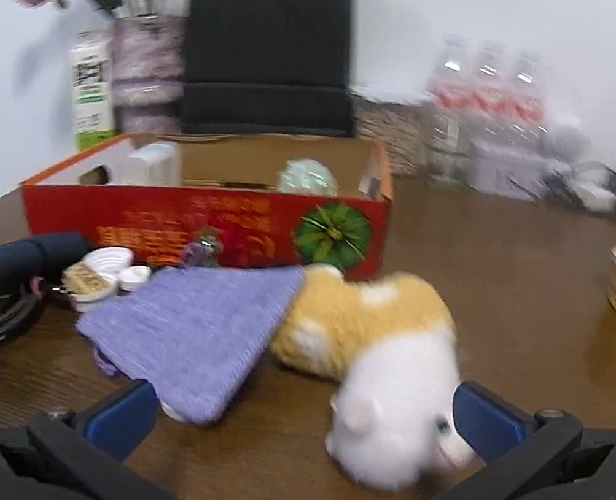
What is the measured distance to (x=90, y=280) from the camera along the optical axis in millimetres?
311

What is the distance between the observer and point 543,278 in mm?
385

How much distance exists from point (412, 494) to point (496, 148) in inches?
21.82

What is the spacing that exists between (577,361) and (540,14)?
0.609 m

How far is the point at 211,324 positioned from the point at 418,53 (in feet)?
1.995

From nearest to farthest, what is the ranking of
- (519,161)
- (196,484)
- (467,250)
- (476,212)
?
1. (196,484)
2. (467,250)
3. (476,212)
4. (519,161)

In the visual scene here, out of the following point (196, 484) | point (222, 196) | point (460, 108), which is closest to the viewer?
point (196, 484)

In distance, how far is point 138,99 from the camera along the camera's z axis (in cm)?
66.0

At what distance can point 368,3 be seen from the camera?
66.1cm

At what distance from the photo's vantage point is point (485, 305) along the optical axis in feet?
1.115

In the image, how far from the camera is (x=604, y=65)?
2.024 ft

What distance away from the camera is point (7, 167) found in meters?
0.900

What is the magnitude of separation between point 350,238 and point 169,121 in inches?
19.32

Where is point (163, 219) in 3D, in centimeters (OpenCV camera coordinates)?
(-11.6, -2.5, 35.3)

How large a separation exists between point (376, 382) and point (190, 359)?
0.105m

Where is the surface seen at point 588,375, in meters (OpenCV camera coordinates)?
(0.190, 0.082, 0.258)

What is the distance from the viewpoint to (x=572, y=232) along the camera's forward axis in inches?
19.68

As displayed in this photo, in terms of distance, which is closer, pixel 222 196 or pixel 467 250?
pixel 222 196

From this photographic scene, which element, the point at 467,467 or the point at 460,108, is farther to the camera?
the point at 460,108

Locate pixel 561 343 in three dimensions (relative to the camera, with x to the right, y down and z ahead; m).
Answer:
(0.186, 0.066, 0.294)

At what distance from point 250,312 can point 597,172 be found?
27.96 inches

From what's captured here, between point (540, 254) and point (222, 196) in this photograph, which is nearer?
point (222, 196)

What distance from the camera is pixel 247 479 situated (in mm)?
190
